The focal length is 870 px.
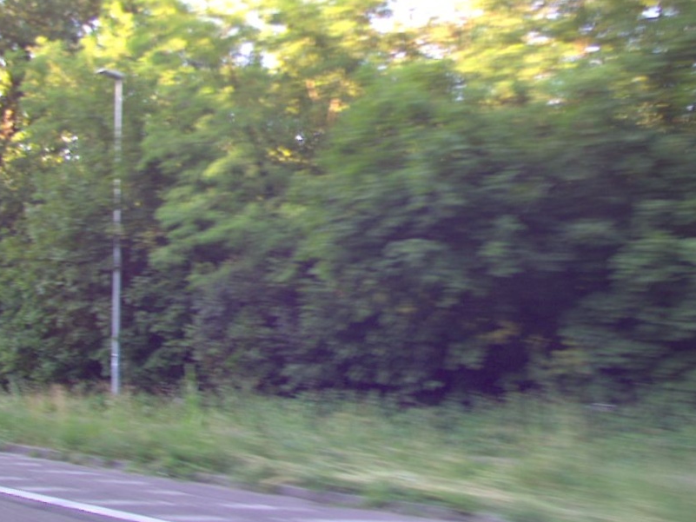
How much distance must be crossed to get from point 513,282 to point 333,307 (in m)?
4.53

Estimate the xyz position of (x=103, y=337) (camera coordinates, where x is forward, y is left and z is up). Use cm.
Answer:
(2293, 649, -199)

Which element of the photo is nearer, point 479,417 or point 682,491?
point 682,491

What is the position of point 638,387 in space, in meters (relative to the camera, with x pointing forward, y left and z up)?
(13.59, -4.59, -1.95)

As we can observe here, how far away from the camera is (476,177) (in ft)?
47.4

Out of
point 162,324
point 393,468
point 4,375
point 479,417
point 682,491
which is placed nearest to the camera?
point 682,491

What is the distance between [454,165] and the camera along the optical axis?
13280mm

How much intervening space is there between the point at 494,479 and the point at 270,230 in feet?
31.8

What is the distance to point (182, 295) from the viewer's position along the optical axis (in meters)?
21.6

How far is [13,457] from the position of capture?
49.6ft

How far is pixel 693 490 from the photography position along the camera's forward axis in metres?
7.73

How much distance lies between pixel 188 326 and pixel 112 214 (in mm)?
3638

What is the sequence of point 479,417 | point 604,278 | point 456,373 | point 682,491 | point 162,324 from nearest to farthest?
point 682,491, point 604,278, point 479,417, point 456,373, point 162,324

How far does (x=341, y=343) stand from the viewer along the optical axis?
17.2 m

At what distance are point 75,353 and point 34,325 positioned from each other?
223 centimetres

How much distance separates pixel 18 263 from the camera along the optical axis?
99.0 ft

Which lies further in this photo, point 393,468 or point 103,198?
point 103,198

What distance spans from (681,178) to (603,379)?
3.24 m

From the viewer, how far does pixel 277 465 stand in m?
11.4

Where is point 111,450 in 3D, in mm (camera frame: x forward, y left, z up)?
(13609, 3769, -2930)

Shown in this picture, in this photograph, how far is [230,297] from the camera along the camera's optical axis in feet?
67.4

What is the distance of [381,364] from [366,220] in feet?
13.8

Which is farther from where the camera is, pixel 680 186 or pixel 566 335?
pixel 566 335
